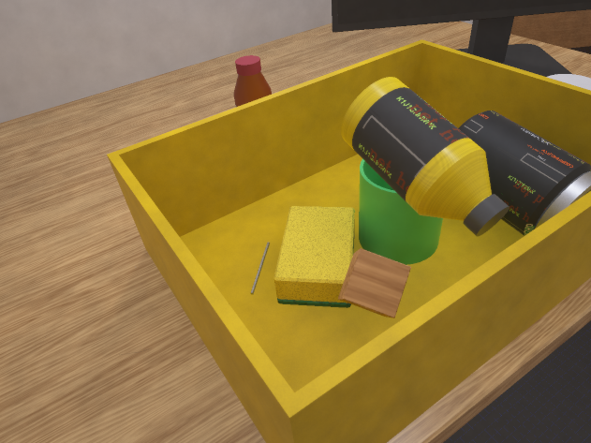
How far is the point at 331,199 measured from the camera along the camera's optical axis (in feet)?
1.678

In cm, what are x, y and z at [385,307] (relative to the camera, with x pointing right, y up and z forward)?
(6.6, -6.3, 32.7)

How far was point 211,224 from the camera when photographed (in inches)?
19.49

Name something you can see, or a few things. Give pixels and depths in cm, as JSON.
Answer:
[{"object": "jar", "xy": [528, 170], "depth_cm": 39.1}, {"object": "block", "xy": [375, 283], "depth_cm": 33.0}, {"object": "sponge", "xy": [315, 256], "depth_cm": 39.5}, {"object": "bottle", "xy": [421, 155], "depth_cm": 31.5}]

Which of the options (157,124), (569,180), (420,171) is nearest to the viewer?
(420,171)

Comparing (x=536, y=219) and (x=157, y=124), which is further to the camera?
(x=157, y=124)

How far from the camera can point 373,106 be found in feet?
1.111

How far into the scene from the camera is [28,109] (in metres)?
0.766

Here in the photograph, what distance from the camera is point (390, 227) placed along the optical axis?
399 millimetres

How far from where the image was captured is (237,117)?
448mm

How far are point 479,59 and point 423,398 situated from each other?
1.225 ft

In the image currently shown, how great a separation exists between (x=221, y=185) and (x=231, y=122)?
0.072 meters

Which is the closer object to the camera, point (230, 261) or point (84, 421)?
point (84, 421)

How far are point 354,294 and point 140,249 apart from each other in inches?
10.24

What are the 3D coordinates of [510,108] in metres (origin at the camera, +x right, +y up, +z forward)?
(0.233, 0.123, 0.482)

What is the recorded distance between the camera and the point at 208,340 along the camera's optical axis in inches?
13.50

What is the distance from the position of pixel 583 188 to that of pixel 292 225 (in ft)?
0.824

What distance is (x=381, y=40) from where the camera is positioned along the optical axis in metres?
0.904
